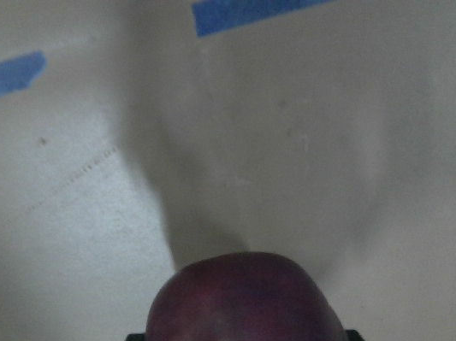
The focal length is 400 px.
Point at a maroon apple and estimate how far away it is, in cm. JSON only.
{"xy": [245, 335], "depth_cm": 12.8}
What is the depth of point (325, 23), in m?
0.127
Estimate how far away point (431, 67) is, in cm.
13.4
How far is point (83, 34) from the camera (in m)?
0.127
